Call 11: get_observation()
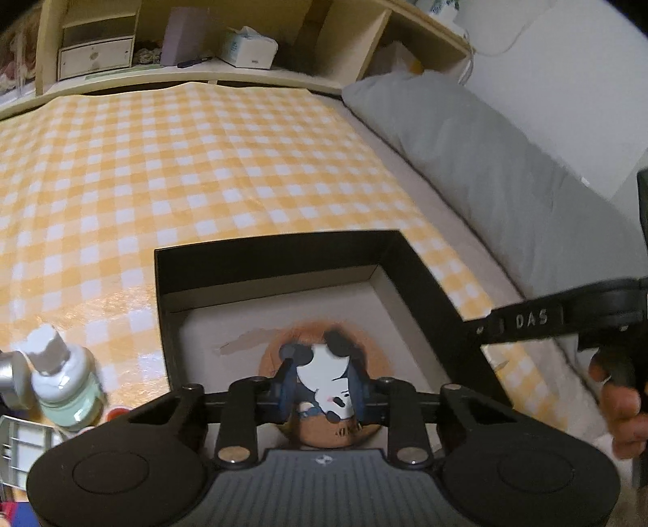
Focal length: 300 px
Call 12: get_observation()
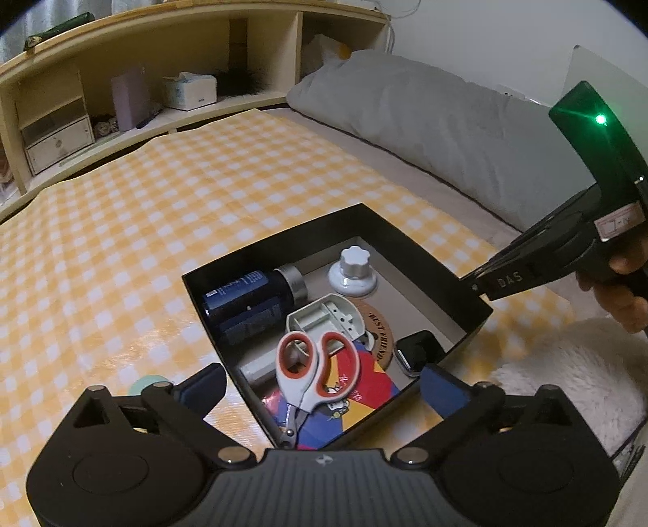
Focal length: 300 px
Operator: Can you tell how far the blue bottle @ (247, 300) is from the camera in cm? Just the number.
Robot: 23.7
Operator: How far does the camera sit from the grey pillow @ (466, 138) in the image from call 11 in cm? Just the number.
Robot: 43.8
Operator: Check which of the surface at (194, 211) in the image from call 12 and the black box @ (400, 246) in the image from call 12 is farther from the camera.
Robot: surface at (194, 211) in the image from call 12
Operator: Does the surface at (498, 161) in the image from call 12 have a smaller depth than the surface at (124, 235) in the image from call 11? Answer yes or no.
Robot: no
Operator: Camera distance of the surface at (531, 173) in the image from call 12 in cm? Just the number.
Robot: 38.9
